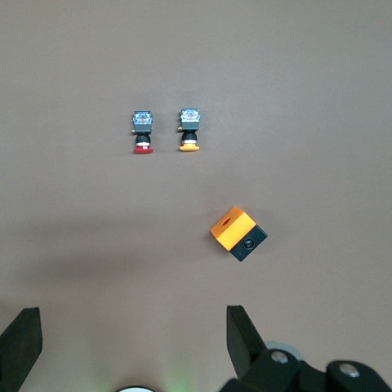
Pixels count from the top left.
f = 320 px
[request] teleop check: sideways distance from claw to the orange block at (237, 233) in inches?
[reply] 6.5 right
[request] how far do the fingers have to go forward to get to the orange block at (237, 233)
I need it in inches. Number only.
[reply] 16.0
